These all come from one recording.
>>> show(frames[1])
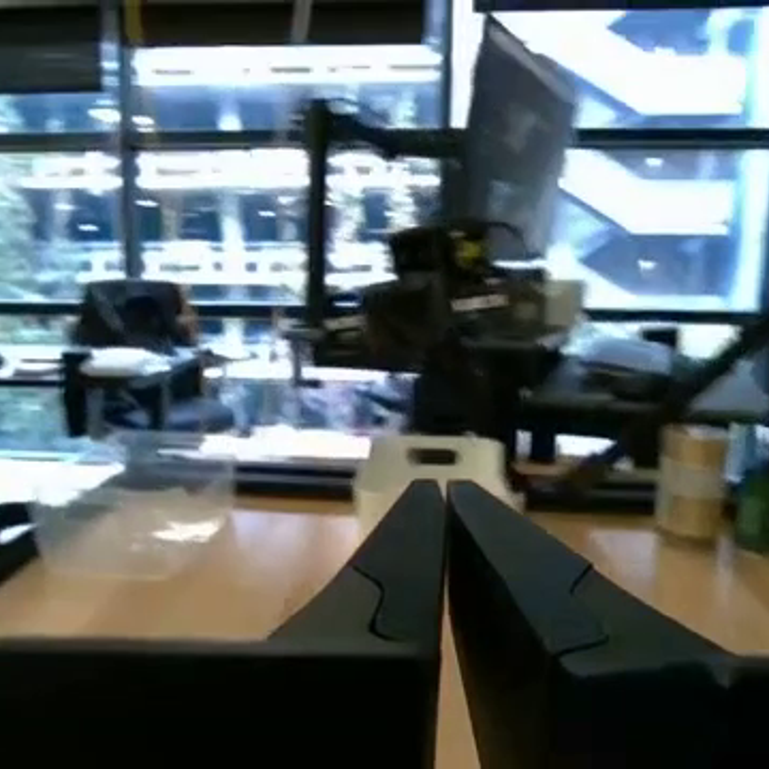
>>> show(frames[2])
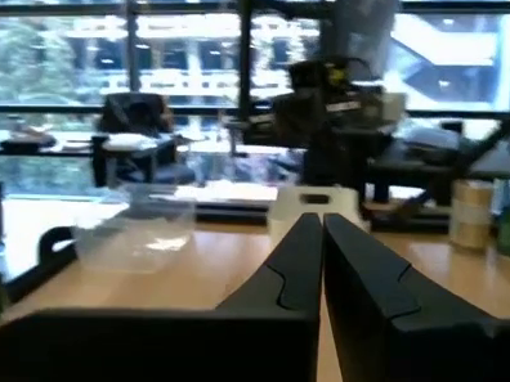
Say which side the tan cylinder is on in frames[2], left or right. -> Right.
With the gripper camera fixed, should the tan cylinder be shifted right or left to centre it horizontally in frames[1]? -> Left.
